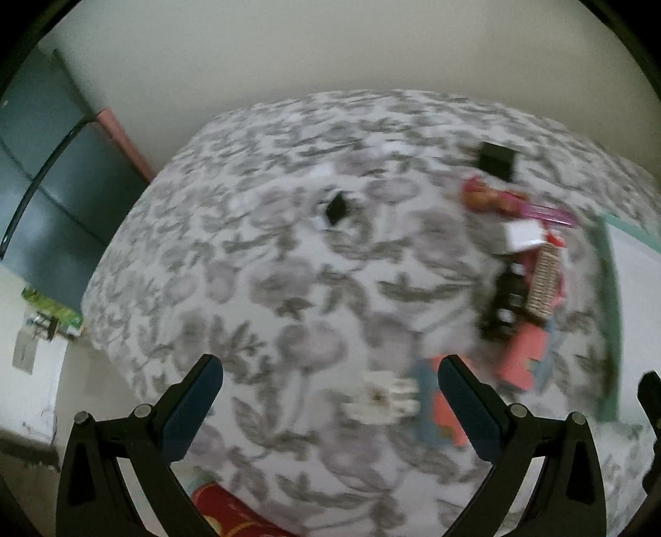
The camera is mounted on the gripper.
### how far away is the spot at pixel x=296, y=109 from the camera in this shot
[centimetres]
approximately 41.1 cm

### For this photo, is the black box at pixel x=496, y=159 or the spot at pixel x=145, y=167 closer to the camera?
the black box at pixel x=496, y=159

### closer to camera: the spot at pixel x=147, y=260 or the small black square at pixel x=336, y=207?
the small black square at pixel x=336, y=207

